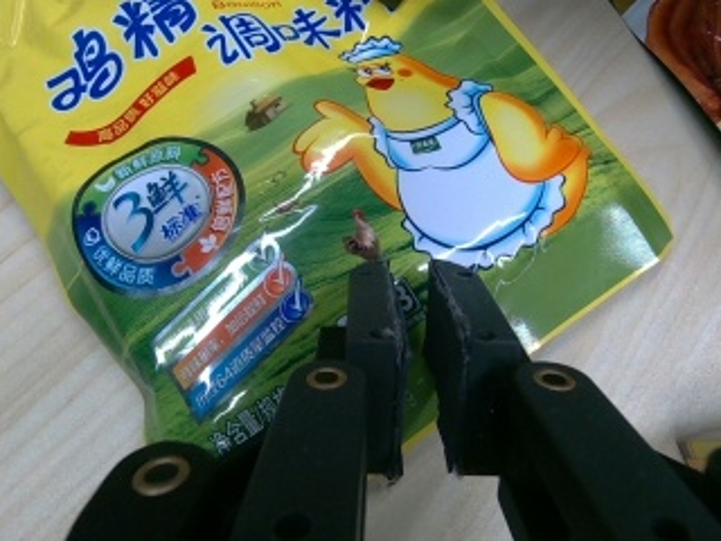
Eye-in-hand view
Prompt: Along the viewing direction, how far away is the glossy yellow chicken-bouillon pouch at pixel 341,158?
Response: Approx. 4.7 inches.

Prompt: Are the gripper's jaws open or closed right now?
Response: Slightly open

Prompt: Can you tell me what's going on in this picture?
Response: A black two-jaw gripper is positioned over a shiny yellow and green packet with Chinese writing and a cartoon chicken, lying on a pale wood-grain surface.

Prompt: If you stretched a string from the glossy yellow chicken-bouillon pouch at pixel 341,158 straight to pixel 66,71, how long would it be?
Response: Approx. 3.2 inches.

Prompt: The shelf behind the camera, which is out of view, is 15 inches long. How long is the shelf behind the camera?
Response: The shelf behind the camera is 15 inches long.

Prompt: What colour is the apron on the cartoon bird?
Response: The apron is white with a bluish tint.

